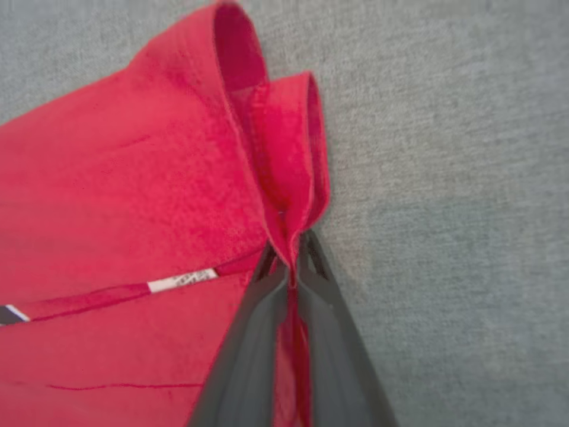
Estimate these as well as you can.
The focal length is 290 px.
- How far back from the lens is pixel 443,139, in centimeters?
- about 8.8 cm
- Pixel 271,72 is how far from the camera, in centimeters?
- about 10.0 cm
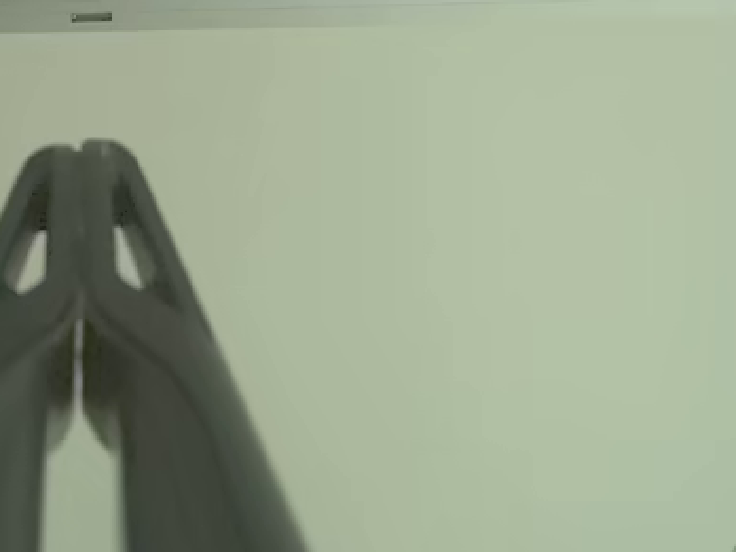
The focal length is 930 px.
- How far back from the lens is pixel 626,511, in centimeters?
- about 120.5 cm
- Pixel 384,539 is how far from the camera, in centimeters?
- about 117.8 cm
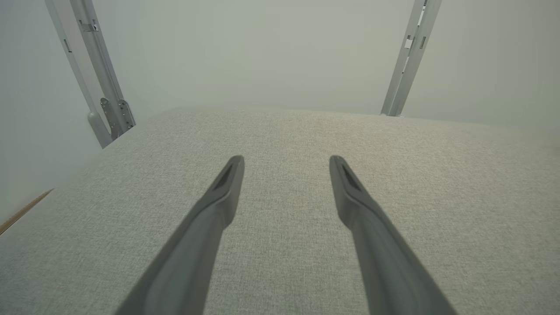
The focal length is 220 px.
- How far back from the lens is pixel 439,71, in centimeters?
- about 69.1 cm
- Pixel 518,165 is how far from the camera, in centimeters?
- about 30.7 cm
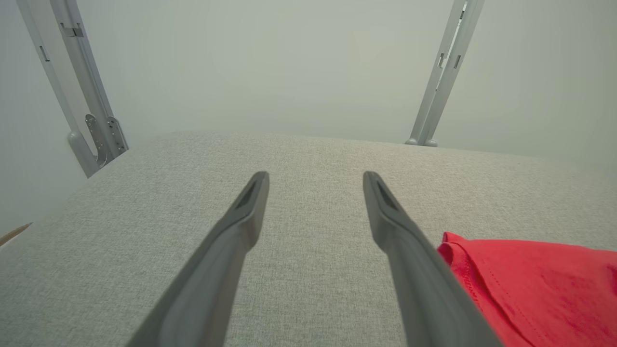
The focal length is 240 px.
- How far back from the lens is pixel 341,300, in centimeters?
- about 18.7 cm
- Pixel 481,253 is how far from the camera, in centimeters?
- about 18.3 cm
